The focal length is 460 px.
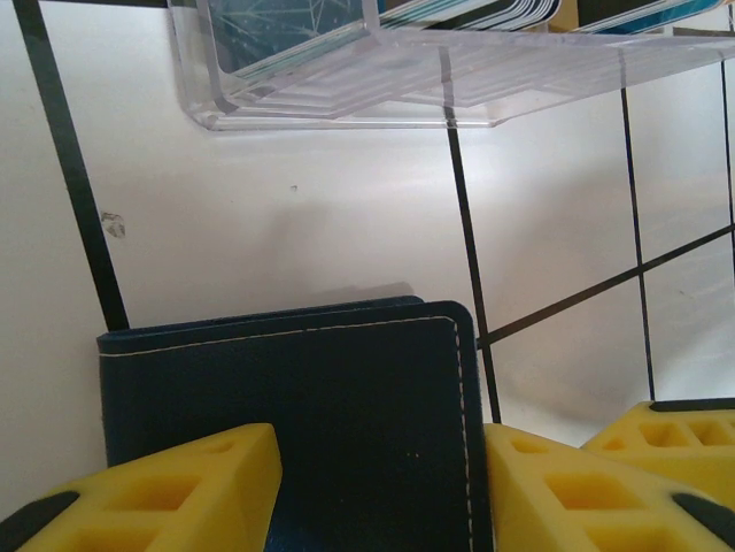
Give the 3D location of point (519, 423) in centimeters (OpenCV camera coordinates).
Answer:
(5.4, 5.1, 15.9)

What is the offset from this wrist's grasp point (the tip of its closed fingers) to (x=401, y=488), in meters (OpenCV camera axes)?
(0.005, 0.006, -0.008)

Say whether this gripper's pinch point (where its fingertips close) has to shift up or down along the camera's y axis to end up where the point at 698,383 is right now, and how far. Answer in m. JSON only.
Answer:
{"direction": "down", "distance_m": 0.020}

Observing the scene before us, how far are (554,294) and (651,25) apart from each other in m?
0.098

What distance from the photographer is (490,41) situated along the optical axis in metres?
0.078

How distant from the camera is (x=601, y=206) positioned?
181mm

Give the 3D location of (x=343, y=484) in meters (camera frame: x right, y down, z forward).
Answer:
(-0.004, 0.039, 0.087)

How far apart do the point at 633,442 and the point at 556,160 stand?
97 mm

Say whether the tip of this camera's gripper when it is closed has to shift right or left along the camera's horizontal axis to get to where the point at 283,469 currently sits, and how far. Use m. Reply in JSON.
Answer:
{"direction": "left", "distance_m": 0.017}

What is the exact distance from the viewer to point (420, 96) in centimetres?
10.6

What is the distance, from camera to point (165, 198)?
0.314 feet

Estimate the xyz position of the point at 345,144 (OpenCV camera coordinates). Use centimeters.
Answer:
(-0.5, -3.5, 11.8)

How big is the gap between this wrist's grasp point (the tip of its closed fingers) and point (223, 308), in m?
0.044

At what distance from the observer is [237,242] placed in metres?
0.104

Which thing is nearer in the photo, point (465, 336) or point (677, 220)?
point (465, 336)

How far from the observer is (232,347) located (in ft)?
0.282

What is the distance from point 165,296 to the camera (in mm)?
96

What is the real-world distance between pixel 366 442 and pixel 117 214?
67 mm

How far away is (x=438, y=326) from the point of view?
0.087 metres

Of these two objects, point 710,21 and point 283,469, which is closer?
point 283,469

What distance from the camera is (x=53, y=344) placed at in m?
0.086

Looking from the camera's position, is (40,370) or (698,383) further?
(698,383)

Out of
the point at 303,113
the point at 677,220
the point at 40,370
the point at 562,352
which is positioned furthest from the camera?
the point at 677,220

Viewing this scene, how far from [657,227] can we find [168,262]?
0.208 m

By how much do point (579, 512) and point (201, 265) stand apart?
83mm

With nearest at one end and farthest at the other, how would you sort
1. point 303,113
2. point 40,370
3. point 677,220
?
point 40,370 < point 303,113 < point 677,220

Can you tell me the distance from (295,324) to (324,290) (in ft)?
0.100
